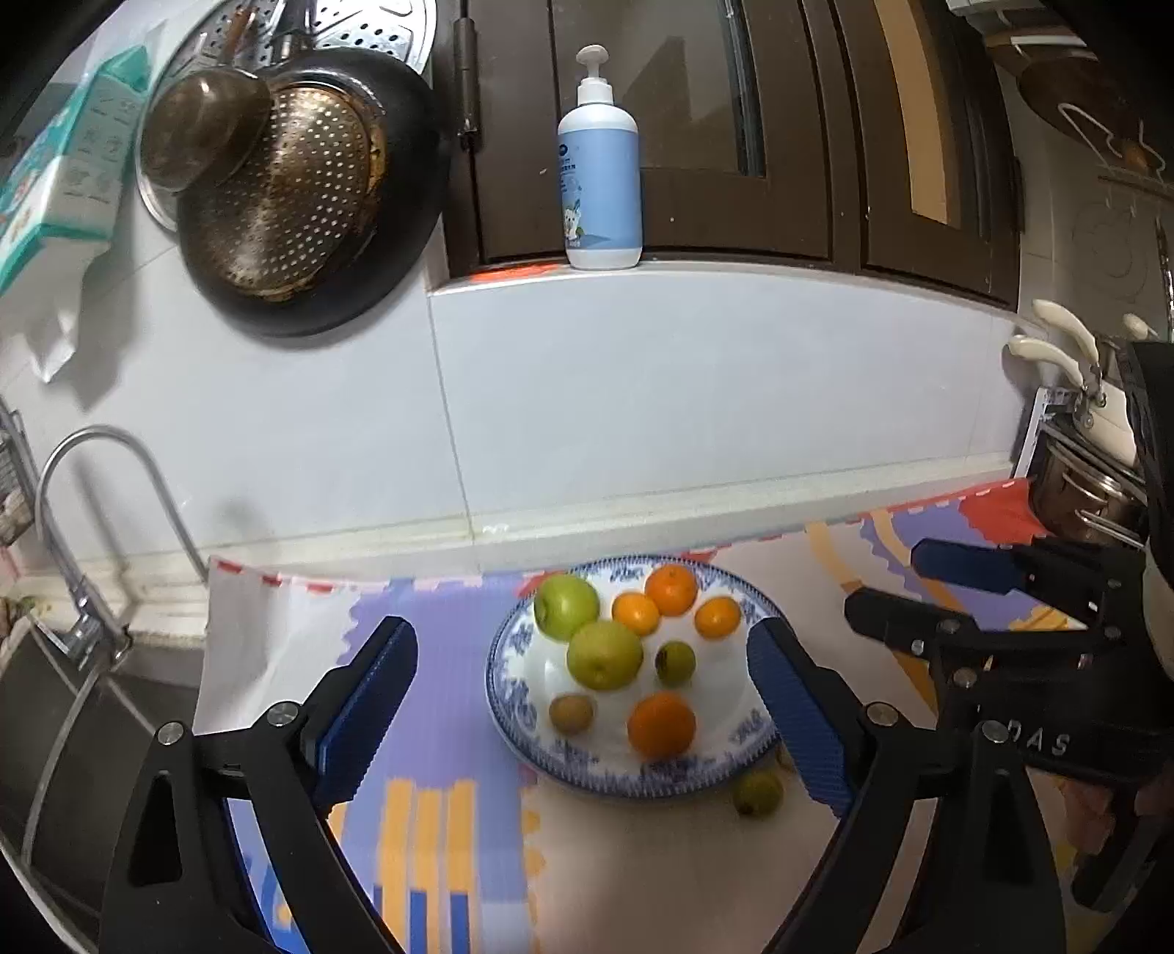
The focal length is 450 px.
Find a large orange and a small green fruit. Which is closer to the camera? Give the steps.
Large orange: pixel (662, 723), depth ≈ 22.4 cm
Small green fruit: pixel (564, 601), depth ≈ 30.4 cm
Depths: 22.4 < 30.4
Closer: large orange
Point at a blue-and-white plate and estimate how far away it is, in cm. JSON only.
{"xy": [527, 674], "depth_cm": 29.4}
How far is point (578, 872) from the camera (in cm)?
17.6
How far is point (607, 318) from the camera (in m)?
0.31
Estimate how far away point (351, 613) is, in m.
0.35
